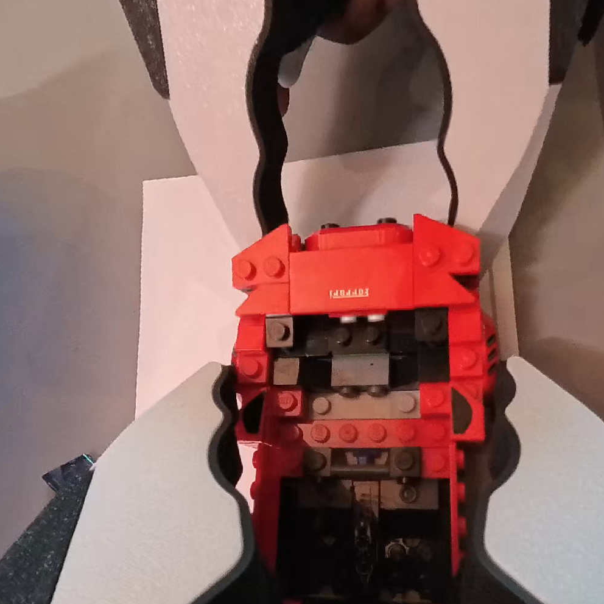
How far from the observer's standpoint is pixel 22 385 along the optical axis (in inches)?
7.61

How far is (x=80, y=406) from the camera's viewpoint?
18.3 cm

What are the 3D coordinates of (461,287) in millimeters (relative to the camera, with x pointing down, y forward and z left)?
(-3, 120, -40)

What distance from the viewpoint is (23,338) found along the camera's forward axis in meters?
0.20

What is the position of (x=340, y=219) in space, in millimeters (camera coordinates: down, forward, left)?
(-26, 176, -14)

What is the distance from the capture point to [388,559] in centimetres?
12.0

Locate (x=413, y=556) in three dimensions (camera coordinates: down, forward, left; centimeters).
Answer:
(6.8, 11.9, -3.0)

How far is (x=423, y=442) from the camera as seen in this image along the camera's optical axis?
0.403 ft

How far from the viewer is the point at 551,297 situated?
0.14 meters

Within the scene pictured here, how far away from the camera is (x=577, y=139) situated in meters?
0.16

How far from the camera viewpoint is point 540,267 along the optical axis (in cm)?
14.9

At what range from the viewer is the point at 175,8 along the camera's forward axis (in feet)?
0.41
